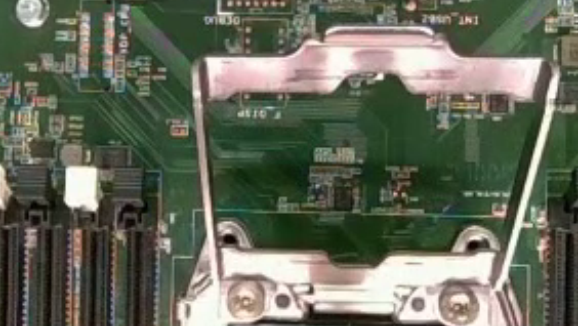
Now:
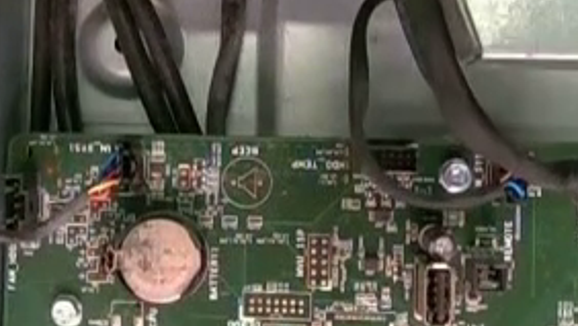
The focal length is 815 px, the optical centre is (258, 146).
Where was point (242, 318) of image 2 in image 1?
[220, 13]
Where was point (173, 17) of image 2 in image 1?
out of view
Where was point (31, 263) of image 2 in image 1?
out of view
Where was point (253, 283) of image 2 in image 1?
out of view
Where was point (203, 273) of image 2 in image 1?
out of view
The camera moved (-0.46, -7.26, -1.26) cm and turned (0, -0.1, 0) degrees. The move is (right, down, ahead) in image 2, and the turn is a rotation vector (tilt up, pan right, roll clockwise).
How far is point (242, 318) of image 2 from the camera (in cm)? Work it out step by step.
In image 1: (220, 13)
Lens distortion: small
Corrected for the turn = (220, 13) rotated by (0, 0.1, 0) degrees = (221, 13)
Disparity in y = 13 − 318 = -305 px
Pixels from centre = 13 − 146 = -133 px
Depth = (focal length × move down − pixels from centre × move ahead) / disparity = (815 × (-7.26) − (-133) × (-1.26)) / (-305) = (-5916.9 − 167.58) / (-305) = -6084.48 / (-305) = 19.9 cm
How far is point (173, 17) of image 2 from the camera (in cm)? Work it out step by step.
In image 1: out of view, so can't triangulate
Estimated depth ≈ 21.9 cm
